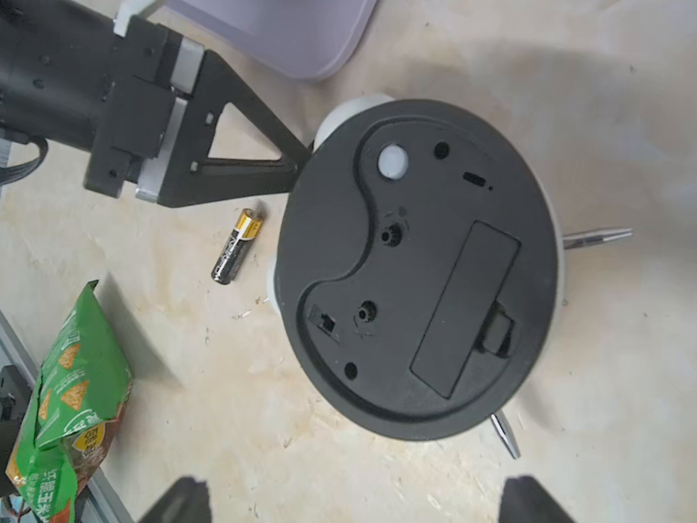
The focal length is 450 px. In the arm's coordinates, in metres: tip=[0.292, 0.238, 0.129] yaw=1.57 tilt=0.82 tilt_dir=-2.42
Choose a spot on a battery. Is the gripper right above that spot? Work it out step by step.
Battery: at (246, 230)
Spot straight below the gripper: (470, 413)
Offset right in the picture ≈ -0.158 m
Offset up in the picture ≈ 0.068 m
Picture right, in the arm's axes = (cos(yaw), sin(yaw)) = (cos(1.57), sin(1.57)) = (0.001, 1.000)
Picture up, in the arm's axes = (-sin(yaw), cos(yaw)) = (-1.000, 0.001)
Move = offset right × picture right + offset up × picture up = -0.158 × (0.001, 1.000) + 0.068 × (-1.000, 0.001) = (-0.068, -0.158) m
New position = tip + move = (0.292, 0.238) + (-0.068, -0.158) = (0.224, 0.080) m
Length of the move = √((-0.068)² + (-0.158)²) = 0.172 m
Lined up (within 0.02 m)? 0.172 ≥ 0.02, so no
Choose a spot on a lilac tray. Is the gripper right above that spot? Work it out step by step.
Lilac tray: at (290, 15)
Spot straight below the gripper: (470, 413)
Offset right in the picture ≈ -0.126 m
Offset up in the picture ≈ 0.189 m
Picture right, in the arm's axes = (cos(yaw), sin(yaw)) = (cos(1.57), sin(1.57)) = (0.001, 1.000)
Picture up, in the arm's axes = (-sin(yaw), cos(yaw)) = (-1.000, 0.001)
Move = offset right × picture right + offset up × picture up = -0.126 × (0.001, 1.000) + 0.189 × (-1.000, 0.001) = (-0.189, -0.126) m
New position = tip + move = (0.292, 0.238) + (-0.189, -0.126) = (0.103, 0.112) m
Length of the move = √((-0.189)² + (-0.126)²) = 0.227 m
Lined up (within 0.02 m)? 0.227 ≥ 0.02, so no
